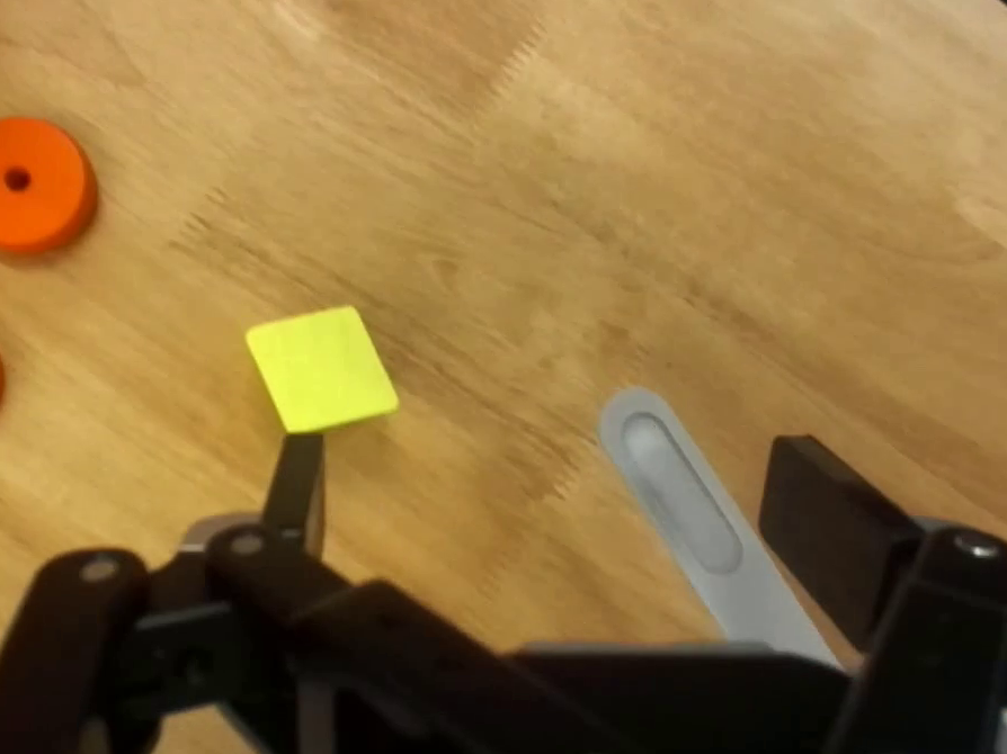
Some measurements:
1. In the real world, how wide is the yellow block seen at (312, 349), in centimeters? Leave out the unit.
2.8
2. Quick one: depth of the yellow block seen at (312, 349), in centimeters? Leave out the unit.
20.5
